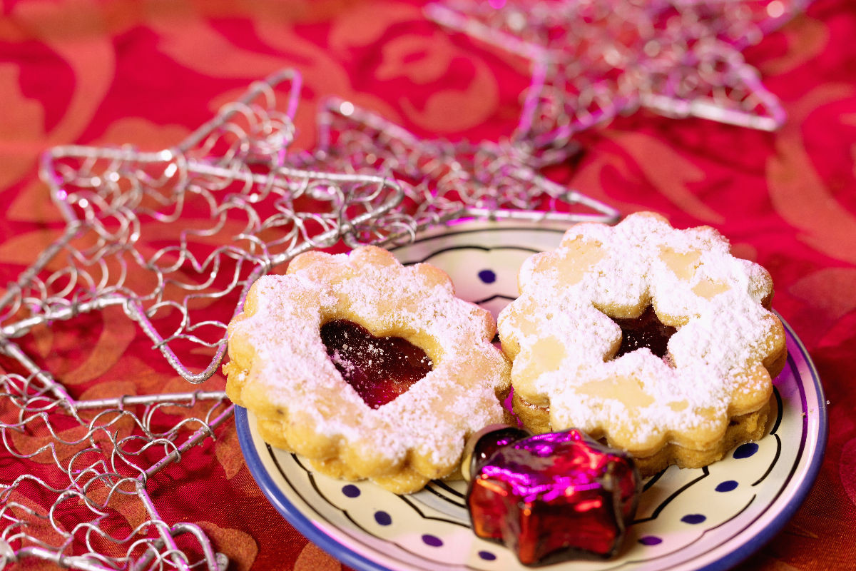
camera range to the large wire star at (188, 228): 26.1 centimetres.
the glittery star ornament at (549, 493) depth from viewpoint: 17.3 centimetres.
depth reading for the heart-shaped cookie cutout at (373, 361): 20.2 centimetres.
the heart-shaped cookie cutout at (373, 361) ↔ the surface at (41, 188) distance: 11.0 centimetres.
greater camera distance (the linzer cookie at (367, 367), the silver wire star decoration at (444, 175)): The silver wire star decoration.
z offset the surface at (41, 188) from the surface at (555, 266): 6.4 centimetres.
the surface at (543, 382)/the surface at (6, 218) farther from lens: The surface at (6, 218).
